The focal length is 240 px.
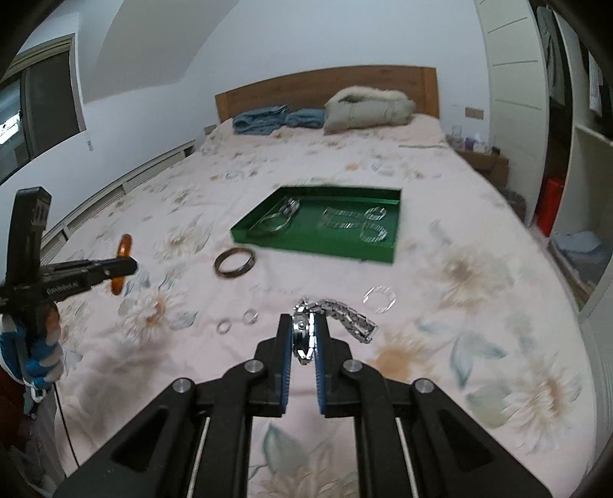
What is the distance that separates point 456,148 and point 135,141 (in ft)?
8.134

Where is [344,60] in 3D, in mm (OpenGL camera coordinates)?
(305, 1466, -1267)

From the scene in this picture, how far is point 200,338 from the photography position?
280 mm

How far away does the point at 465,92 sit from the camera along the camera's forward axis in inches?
43.59

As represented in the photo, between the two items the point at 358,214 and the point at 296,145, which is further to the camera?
the point at 296,145

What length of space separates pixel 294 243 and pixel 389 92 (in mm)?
1346

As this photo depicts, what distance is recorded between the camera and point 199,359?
25.4cm

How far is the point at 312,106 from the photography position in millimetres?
1553

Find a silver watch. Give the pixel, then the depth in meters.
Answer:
[337, 314], 0.130 meters

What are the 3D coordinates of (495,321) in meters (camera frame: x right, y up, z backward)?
(0.235, -0.077, -0.208)

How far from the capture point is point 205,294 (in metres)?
0.344

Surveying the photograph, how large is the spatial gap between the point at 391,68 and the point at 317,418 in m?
1.908

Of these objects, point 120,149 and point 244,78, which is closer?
point 120,149

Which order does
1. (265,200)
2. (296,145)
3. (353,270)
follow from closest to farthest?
1. (353,270)
2. (265,200)
3. (296,145)

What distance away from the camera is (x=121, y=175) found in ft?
4.616

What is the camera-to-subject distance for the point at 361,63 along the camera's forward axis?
1.243m

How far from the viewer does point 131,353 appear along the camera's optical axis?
0.860ft

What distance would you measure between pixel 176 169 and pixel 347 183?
3.959 ft
